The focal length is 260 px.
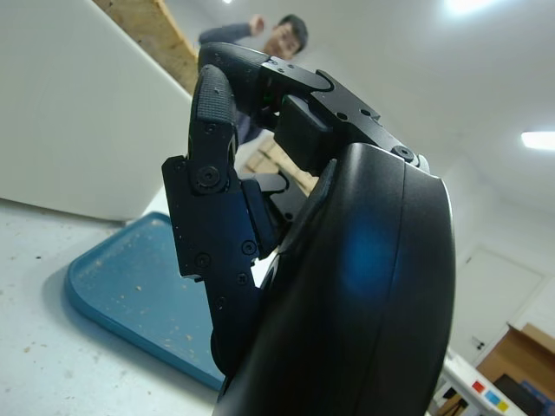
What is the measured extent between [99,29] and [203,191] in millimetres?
187

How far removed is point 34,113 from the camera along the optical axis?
18.1 cm

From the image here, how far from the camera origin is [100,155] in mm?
234

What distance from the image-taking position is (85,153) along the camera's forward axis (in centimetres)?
22.3

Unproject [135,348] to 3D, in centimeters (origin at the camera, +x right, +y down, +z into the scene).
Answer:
(-9.2, 9.8, 17.7)

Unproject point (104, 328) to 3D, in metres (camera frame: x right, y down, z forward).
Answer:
(-0.111, 0.083, 0.173)

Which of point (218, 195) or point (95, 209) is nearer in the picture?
point (218, 195)

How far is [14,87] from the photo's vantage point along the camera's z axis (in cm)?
16.4

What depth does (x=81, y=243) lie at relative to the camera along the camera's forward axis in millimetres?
228

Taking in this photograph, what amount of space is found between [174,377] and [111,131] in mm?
204

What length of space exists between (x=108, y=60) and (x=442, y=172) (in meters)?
3.915

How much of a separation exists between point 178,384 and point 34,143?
20.3 cm

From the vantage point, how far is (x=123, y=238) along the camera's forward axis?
272mm

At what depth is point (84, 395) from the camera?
0.133 metres

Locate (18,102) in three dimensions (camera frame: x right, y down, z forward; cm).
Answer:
(-16.9, -6.9, 17.0)

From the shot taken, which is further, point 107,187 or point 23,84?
point 107,187

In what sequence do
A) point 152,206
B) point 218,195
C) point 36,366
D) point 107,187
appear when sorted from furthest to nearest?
point 152,206 → point 107,187 → point 36,366 → point 218,195

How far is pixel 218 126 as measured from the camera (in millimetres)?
82

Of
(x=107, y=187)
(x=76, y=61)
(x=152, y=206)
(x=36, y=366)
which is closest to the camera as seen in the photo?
(x=36, y=366)

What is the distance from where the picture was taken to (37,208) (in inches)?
8.96

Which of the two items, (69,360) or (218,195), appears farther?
(69,360)

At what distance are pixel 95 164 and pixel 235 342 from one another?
23.2cm
